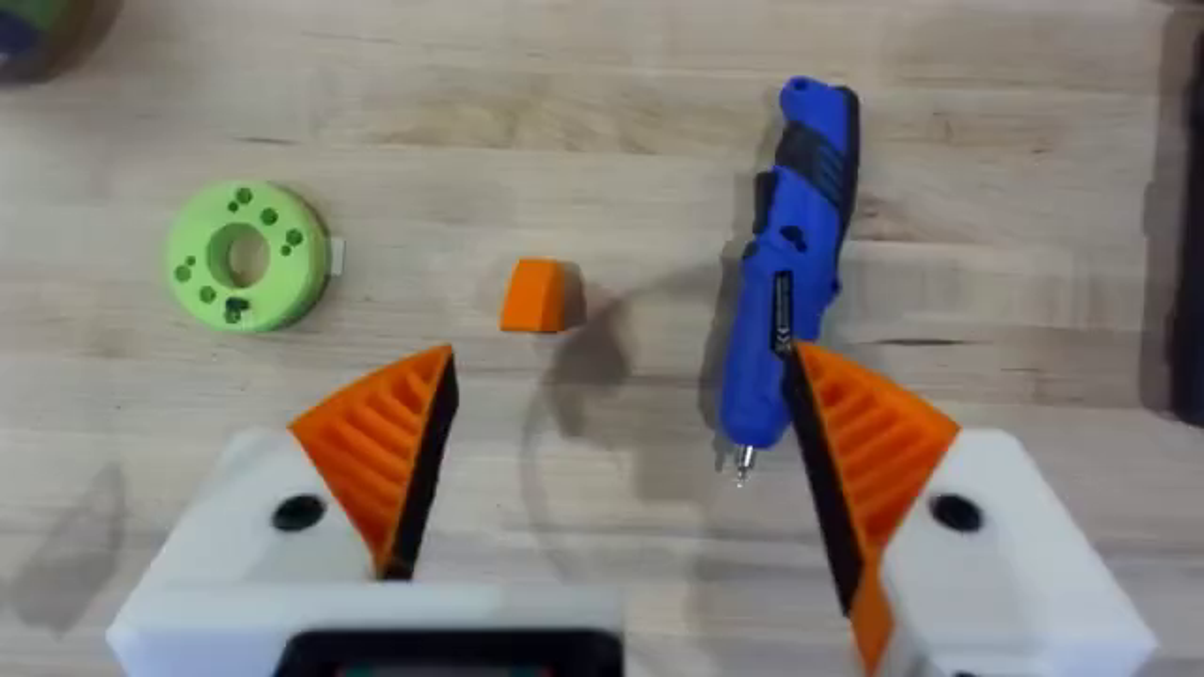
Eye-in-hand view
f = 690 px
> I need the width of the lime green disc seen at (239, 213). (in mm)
91
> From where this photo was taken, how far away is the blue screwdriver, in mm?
370
